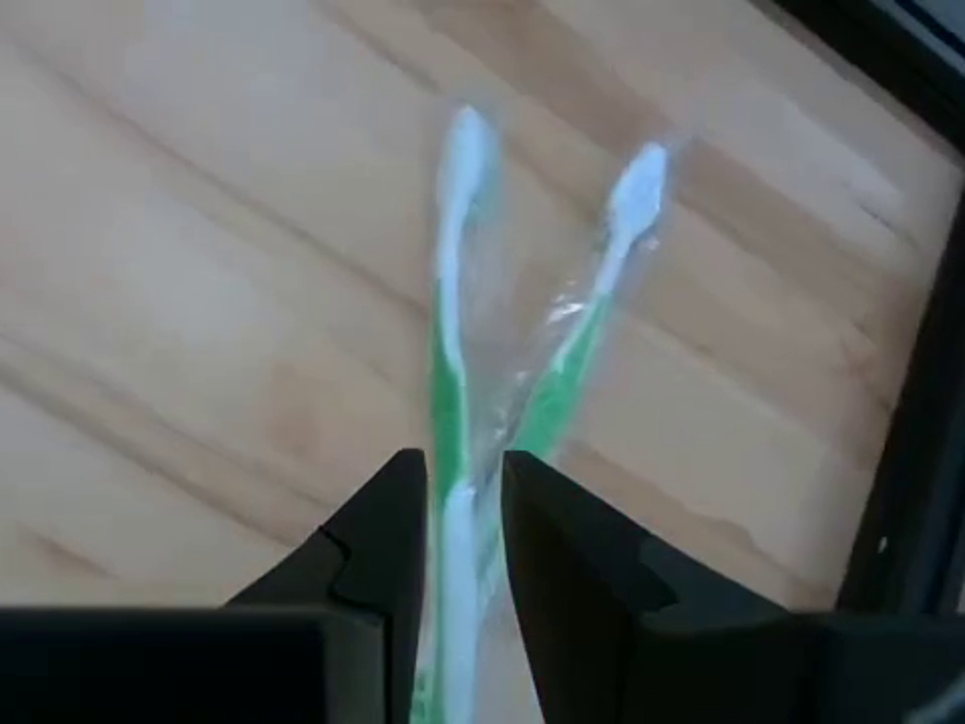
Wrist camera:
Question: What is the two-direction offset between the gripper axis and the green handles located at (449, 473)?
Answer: Right 2 mm, down 33 mm

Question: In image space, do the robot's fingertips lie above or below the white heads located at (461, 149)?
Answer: Below

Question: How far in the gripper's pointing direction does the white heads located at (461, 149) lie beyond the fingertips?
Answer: About 109 mm

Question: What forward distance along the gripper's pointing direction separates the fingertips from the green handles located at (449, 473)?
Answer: About 58 mm

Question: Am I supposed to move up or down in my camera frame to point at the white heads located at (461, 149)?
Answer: Up

